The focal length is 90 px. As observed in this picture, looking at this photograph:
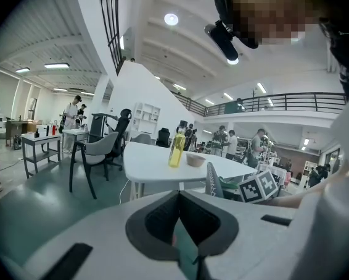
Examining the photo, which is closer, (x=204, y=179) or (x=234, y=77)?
(x=204, y=179)

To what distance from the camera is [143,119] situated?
3.424 meters

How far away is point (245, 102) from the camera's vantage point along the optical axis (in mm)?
3686

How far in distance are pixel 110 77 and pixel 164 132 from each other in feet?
9.191

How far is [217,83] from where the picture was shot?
5486 millimetres

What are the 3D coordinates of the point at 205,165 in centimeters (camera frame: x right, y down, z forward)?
(19.4, 15.7, 54.7)

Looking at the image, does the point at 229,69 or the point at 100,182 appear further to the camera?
the point at 229,69

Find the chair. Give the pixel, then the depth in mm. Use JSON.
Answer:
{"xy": [99, 151], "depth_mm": 793}

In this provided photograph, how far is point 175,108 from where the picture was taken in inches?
161.15

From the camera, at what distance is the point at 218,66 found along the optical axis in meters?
4.562

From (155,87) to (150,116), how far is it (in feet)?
3.982

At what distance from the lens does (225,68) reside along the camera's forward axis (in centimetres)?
453.5

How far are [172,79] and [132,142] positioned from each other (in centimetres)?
801.5

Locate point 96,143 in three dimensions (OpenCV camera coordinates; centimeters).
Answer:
(-74.6, 2.7, 74.3)

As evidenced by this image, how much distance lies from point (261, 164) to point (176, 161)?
2272 millimetres

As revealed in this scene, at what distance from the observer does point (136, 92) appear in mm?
3287

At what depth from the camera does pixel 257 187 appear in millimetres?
157

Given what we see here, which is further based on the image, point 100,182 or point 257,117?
point 257,117
